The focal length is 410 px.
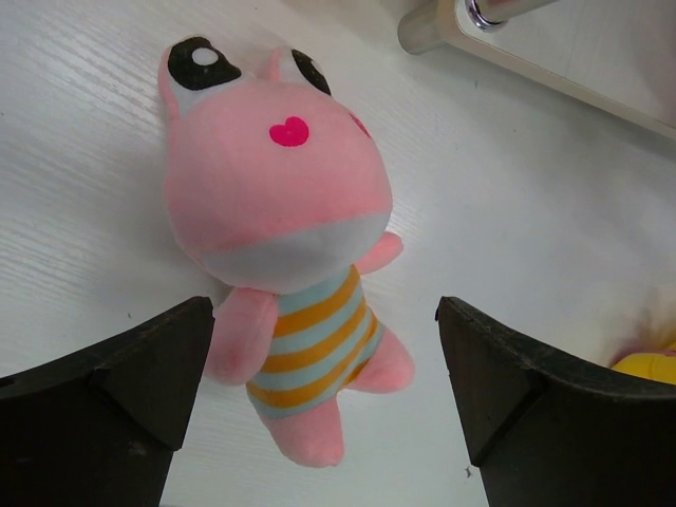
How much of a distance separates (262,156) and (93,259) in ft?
0.392

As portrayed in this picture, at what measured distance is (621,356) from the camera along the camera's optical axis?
0.425 metres

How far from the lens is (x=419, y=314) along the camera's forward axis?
30.4cm

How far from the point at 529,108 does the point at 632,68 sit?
0.228 feet

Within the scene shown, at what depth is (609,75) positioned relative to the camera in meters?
0.236

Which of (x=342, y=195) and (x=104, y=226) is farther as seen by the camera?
(x=104, y=226)

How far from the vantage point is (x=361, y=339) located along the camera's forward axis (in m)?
0.222

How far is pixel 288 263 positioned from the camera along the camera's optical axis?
0.166 m

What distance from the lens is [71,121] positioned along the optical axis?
0.636 ft

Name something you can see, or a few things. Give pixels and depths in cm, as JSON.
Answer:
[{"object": "shelf leg", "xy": [433, 26], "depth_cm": 22.2}, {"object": "orange-and-pale-blue striped shirt", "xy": [318, 341], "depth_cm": 19.4}]

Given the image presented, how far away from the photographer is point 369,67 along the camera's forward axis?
246mm

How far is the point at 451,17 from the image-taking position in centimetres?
19.4

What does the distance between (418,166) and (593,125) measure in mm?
170

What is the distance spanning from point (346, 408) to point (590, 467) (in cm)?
24.7

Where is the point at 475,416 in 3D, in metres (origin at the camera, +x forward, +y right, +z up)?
(0.112, 0.037, -0.043)

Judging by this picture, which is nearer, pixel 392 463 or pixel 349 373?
pixel 349 373

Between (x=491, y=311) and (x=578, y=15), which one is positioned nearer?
(x=578, y=15)

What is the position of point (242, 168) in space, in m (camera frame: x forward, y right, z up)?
(0.152, -0.036, 0.034)
